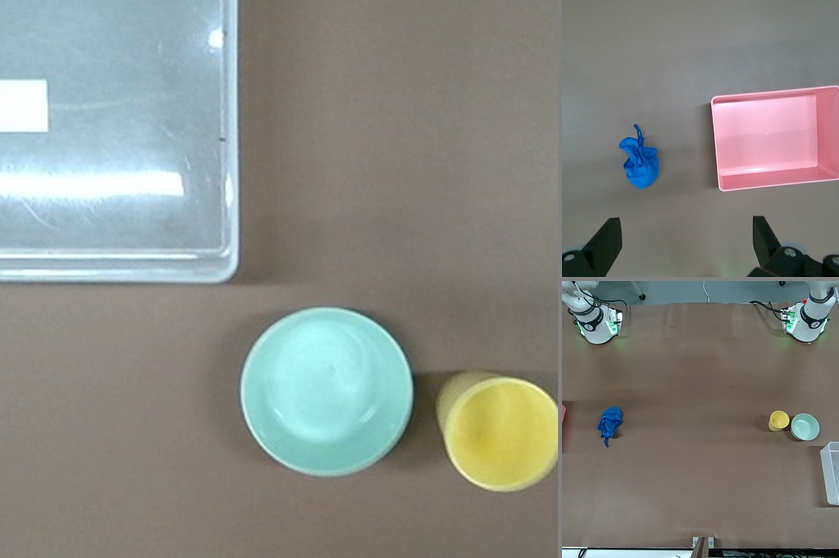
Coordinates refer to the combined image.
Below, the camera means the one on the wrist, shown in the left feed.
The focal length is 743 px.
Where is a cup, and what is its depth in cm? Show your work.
Position in the image: (505, 429)
Endpoints: (501, 377), (501, 492)
Size in the image = 492 - 377 = 115 px
Real size: about 7.8 cm
Depth = focal length * real size / size in the image = 743 * 7.8 / 115 = 50.4 cm
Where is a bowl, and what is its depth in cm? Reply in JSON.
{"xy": [326, 392], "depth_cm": 55.2}
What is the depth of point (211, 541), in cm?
57.0
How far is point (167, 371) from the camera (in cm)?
55.0
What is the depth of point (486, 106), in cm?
52.8
